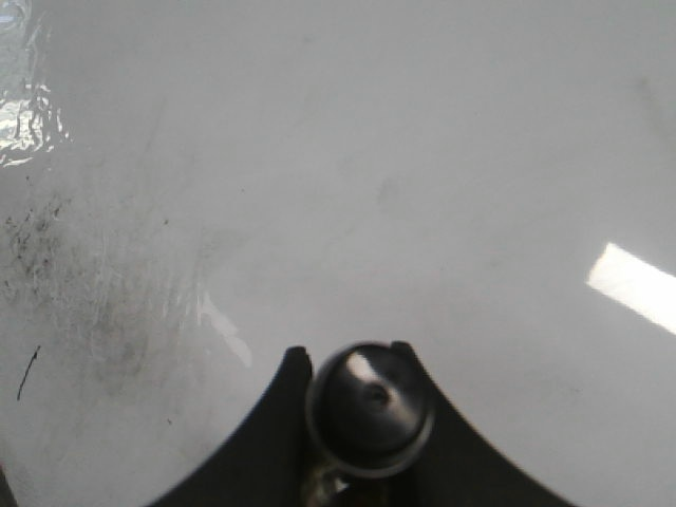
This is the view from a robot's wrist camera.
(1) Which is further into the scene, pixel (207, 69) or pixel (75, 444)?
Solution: pixel (207, 69)
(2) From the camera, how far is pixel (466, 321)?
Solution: 19.8 cm
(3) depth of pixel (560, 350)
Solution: 18.4 cm
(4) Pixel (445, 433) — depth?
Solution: 7.9 cm
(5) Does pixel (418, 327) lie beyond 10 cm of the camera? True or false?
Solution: true
